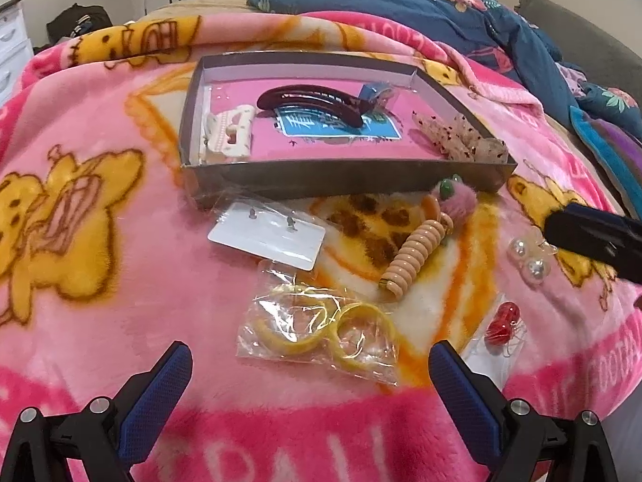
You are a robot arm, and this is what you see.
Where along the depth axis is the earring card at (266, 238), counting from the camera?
0.168 m
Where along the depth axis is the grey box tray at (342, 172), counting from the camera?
0.193 m
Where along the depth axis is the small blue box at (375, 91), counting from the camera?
0.260 m
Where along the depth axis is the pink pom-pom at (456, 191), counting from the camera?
0.192 m
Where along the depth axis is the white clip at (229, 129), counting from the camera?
0.198 m
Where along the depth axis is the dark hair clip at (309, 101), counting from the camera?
0.257 m
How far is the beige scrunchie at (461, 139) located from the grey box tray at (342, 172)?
0.162 m
